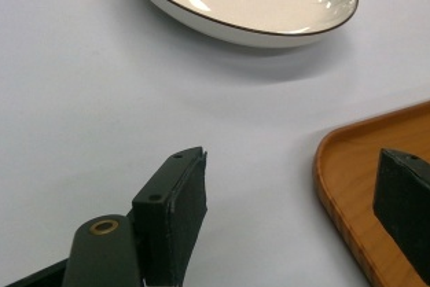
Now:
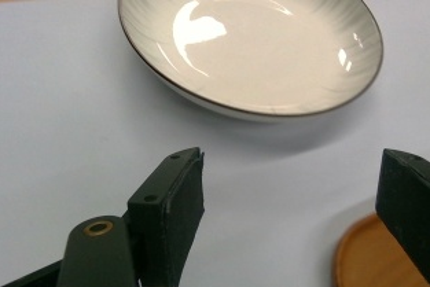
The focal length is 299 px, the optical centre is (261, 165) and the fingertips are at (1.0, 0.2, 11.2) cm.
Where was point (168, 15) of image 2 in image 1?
out of view
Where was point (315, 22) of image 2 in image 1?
out of view
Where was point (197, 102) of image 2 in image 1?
[190, 24]
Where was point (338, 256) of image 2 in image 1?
[318, 168]
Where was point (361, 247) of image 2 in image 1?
[338, 158]
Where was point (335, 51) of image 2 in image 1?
out of view
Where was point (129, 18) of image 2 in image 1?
out of view
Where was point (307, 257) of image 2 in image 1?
[288, 164]
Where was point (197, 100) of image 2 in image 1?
[190, 21]
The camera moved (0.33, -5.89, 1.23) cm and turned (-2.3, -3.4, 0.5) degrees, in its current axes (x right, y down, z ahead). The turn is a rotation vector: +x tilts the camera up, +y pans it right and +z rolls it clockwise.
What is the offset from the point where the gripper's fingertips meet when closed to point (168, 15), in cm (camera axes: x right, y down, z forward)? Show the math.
In image 1: out of view, so can't triangulate
Depth ≈ 22.2 cm
Right of the camera = (x − centre x) × depth ÷ focal length = (168 − 261) × 22.2 ÷ 299 = -6.9 cm
Down from the camera = (y − centre y) × depth ÷ focal length = (15 − 165) × 22.2 ÷ 299 = -11.1 cm
Offset = (right, down, depth) − fingertips = (-6.9, -11.1, 22.2) − (1.0, 0.2, 11.2) = (-7.9, -11.3, 11.0) cm
Between the fingers? no
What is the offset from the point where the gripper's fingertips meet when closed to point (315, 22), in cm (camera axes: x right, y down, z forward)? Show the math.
In image 1: out of view, so can't triangulate
Depth ≈ 25.6 cm
Right of the camera = (x − centre x) × depth ÷ focal length = (315 − 261) × 25.6 ÷ 299 = 4.6 cm
Down from the camera = (y − centre y) × depth ÷ focal length = (22 − 165) × 25.6 ÷ 299 = -12.2 cm
Offset = (right, down, depth) − fingertips = (4.6, -12.2, 25.6) − (1.0, 0.2, 11.2) = (3.6, -12.4, 14.4) cm
Between the fingers? no
